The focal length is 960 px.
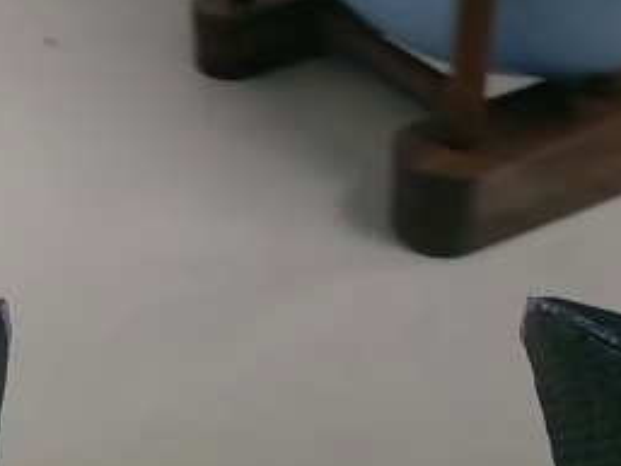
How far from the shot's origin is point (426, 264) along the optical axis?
194 mm

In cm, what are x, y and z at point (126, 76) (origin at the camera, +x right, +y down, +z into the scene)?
(-5.1, -4.4, 26.2)

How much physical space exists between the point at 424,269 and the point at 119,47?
129mm

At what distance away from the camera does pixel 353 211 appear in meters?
0.209

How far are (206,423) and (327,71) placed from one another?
0.133 metres

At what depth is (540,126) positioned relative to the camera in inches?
7.92

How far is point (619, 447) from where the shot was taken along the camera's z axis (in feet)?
0.286

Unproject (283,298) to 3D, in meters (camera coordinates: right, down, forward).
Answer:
(-0.005, 0.013, 0.184)

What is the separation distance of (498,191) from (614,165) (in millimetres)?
31

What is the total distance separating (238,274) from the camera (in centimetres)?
19.0

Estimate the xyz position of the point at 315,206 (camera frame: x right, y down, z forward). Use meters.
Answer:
(0.001, -0.006, 0.210)

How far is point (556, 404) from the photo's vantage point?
0.101 metres

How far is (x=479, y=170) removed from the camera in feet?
0.624

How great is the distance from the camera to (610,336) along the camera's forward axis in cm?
8.9

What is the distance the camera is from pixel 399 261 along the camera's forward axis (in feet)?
0.639
